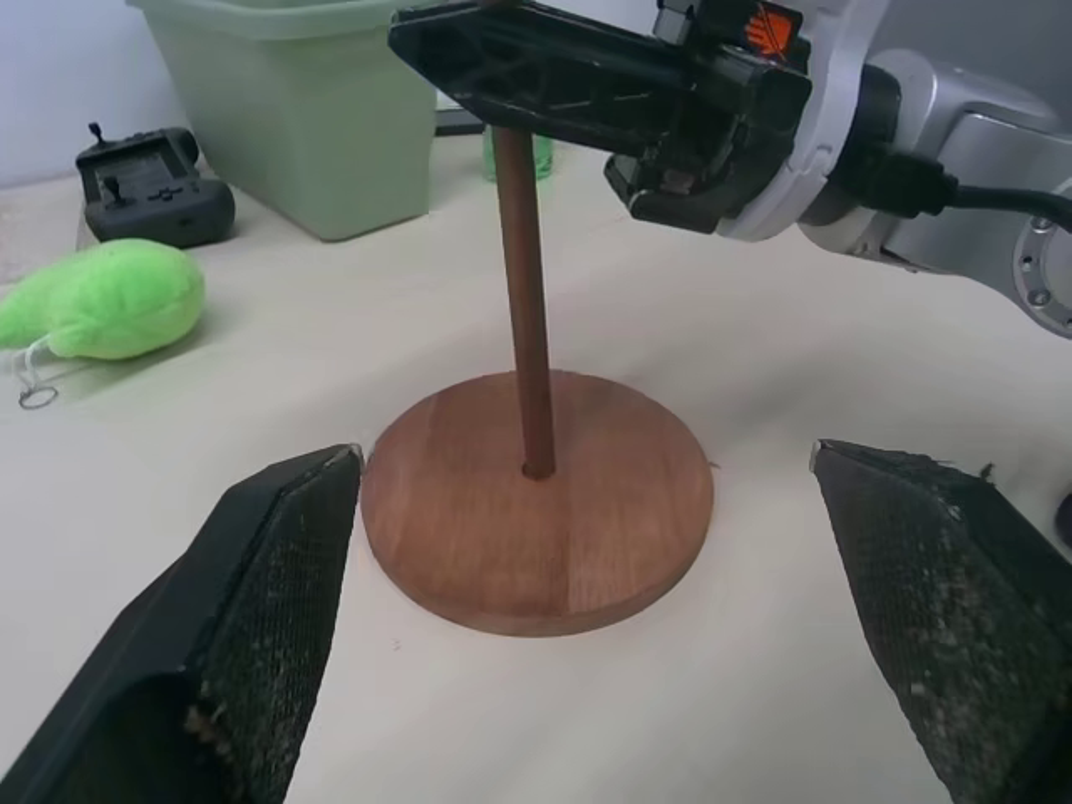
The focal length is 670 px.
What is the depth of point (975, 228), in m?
0.20
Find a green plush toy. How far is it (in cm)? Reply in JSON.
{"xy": [106, 300], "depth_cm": 31.6}
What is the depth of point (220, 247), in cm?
45.6
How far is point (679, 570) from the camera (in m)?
0.23
